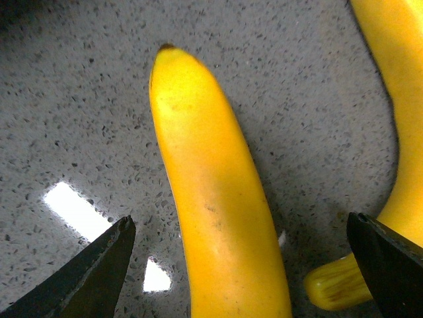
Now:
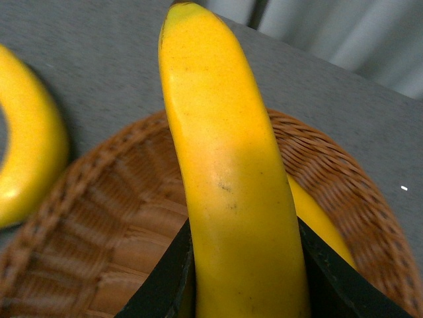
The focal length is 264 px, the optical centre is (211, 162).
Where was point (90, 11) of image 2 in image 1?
out of view
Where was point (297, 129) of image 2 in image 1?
out of view
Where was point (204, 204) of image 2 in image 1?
moved
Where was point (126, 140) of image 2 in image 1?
out of view
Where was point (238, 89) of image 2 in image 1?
moved
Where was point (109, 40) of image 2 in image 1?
out of view
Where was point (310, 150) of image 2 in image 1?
out of view
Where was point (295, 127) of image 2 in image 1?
out of view
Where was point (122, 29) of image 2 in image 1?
out of view
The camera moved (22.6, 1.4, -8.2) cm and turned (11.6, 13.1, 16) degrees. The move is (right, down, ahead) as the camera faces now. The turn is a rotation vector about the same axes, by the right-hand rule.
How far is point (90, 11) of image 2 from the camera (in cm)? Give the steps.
Match in image 1: out of view, so can't triangulate
Depth by eye ≈ 33.6 cm
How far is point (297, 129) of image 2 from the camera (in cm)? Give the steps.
Match in image 1: out of view, so can't triangulate
Depth by eye ≈ 23.0 cm
